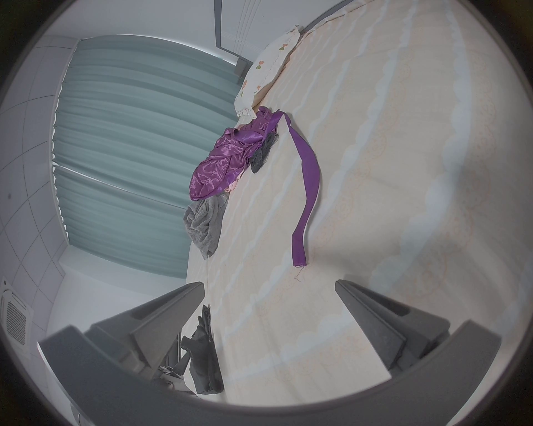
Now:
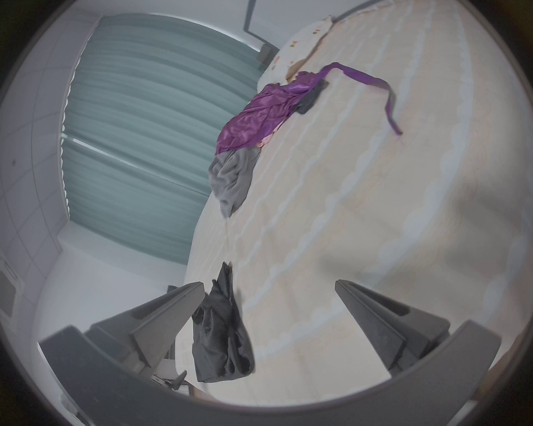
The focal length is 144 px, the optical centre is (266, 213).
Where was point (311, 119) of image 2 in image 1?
[258, 186]
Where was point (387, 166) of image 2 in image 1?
[287, 294]
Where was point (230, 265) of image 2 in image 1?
[208, 308]
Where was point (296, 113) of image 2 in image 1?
[250, 168]
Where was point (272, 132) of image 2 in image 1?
[236, 179]
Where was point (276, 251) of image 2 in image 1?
[229, 316]
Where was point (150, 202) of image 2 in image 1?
[144, 223]
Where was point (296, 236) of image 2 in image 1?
[238, 312]
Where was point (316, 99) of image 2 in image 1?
[266, 156]
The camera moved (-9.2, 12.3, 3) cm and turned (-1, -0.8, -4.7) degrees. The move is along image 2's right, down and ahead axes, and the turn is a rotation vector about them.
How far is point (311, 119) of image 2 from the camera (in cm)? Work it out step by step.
In image 1: (258, 186)
Lens distortion: too large to triangulate
Depth ≈ 23.7 cm
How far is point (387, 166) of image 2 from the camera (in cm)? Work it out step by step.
In image 1: (287, 294)
Lens distortion: too large to triangulate
Depth ≈ 10.3 cm
